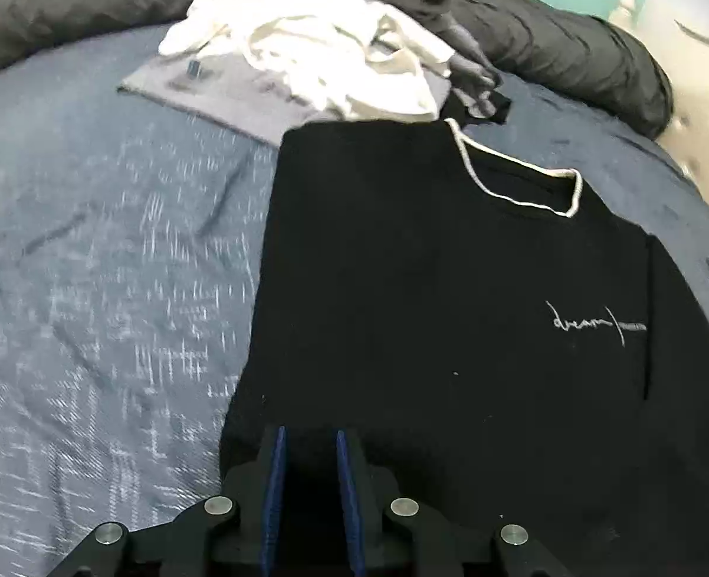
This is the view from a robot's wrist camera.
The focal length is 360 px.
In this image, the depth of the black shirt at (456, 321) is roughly 17 cm.
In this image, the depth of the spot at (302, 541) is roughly 10 cm.
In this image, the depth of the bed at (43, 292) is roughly 14 cm.
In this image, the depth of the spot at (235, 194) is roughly 21 cm.
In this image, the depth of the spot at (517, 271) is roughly 22 cm.
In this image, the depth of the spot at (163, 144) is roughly 23 cm.
